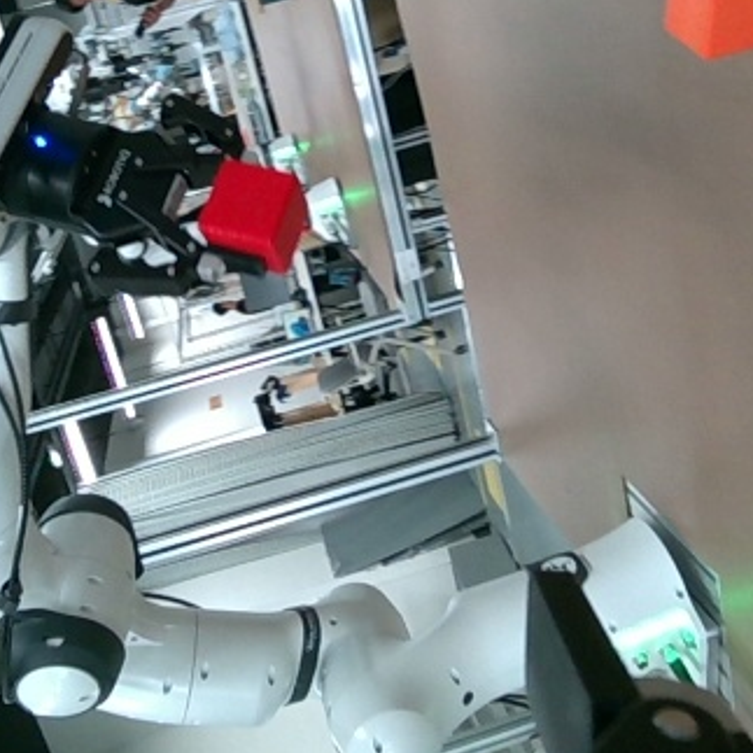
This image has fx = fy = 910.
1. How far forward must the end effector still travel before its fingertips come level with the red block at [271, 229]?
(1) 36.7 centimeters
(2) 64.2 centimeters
(1) 36.7 centimeters
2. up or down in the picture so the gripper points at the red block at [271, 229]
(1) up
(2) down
(1) up
